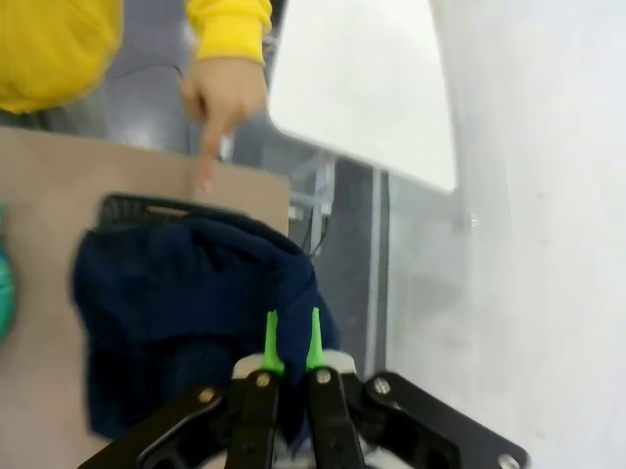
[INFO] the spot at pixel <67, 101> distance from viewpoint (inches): 22.8
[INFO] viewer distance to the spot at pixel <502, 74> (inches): 52.4
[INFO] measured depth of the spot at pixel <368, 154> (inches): 31.8
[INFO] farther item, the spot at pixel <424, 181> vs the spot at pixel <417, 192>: spot at pixel <417, 192>
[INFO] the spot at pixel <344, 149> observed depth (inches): 30.5
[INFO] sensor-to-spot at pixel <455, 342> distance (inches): 55.1
